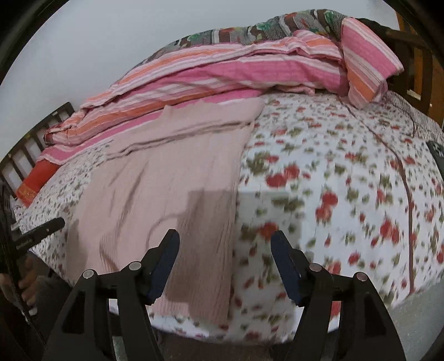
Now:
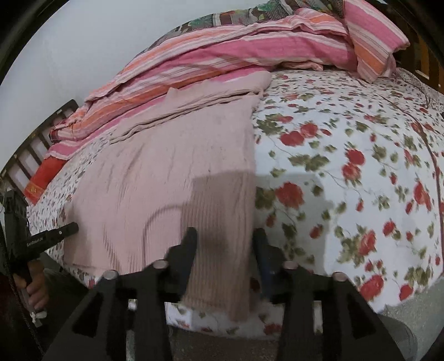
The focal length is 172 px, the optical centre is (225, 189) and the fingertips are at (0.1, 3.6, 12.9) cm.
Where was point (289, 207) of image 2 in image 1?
[267, 241]
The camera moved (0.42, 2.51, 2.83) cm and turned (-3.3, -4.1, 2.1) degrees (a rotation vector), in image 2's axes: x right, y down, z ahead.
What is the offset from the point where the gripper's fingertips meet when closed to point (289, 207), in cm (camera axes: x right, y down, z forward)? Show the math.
Same point in image 1: (267, 241)
Lens distortion: too large to triangulate
Estimated depth ≈ 11.9 cm
Right of the camera ≈ 4.7 cm
Down from the camera ≈ 1.4 cm
Offset = (right, down, depth) − fingertips = (4.7, 1.4, 11.9) − (0.1, 3.6, 12.9) = (4.6, -2.2, -1.0) cm
Would closing now pinch that exact spot? no
